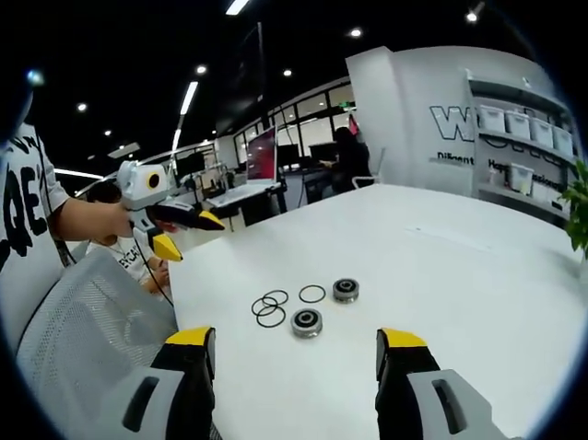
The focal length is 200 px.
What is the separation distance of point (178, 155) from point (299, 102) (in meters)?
3.42

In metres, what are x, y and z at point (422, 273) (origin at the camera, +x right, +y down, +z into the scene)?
(0.240, 0.096, 0.296)

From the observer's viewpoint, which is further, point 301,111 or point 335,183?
point 301,111

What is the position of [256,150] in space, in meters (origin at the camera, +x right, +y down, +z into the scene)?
(-0.178, -0.335, 0.883)

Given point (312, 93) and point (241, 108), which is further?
point (241, 108)

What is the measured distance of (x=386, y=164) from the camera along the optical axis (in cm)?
223.3

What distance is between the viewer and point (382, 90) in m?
1.93

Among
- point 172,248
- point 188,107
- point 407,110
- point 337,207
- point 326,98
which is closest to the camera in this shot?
point 172,248

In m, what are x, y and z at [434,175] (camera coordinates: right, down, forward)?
(0.880, -0.298, 0.975)

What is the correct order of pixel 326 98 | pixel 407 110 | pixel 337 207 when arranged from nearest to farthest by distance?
1. pixel 337 207
2. pixel 407 110
3. pixel 326 98

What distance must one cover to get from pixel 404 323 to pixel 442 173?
1106 millimetres

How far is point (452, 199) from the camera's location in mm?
706

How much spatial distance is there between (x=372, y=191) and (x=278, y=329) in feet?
3.02

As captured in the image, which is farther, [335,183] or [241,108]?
[241,108]

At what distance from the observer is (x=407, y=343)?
95 millimetres

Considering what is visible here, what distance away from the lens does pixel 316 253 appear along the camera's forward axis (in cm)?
43.7

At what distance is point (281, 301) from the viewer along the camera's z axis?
0.978ft

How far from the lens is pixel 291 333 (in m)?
0.23

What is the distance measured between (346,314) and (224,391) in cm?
19.7

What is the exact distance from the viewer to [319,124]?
3.81 m

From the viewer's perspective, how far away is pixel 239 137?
4.89 metres

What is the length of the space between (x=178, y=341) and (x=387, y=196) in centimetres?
93.4

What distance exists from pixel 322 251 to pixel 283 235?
6.42 inches
